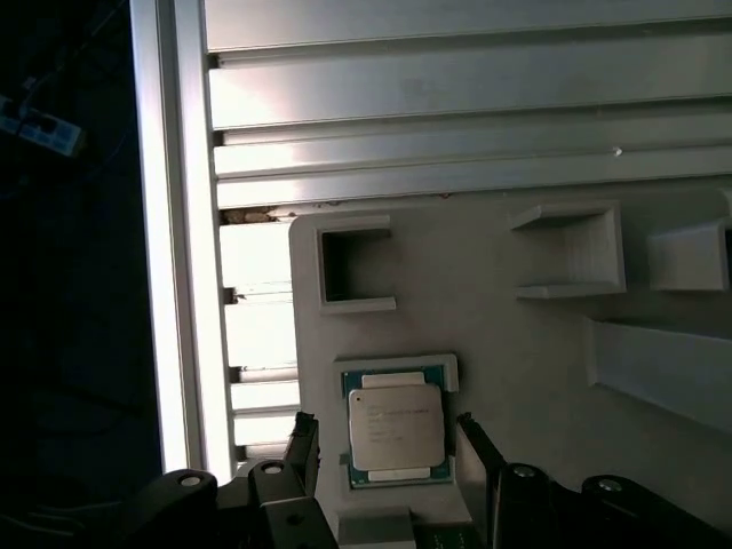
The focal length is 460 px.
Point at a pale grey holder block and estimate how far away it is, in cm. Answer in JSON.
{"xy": [583, 265], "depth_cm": 20.6}
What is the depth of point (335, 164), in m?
0.23
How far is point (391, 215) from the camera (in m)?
0.22
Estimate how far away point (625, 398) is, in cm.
22.2
